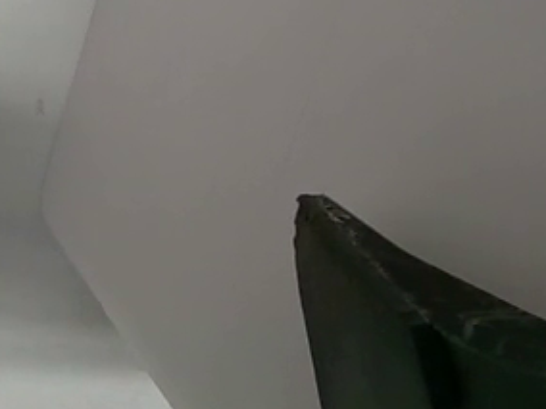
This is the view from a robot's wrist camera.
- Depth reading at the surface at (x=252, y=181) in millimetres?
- It's roughly 193 mm from the lens.
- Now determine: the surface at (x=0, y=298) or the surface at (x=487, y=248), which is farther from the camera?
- Looks like the surface at (x=0, y=298).
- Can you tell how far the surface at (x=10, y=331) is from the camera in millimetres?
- It's 331 mm away.
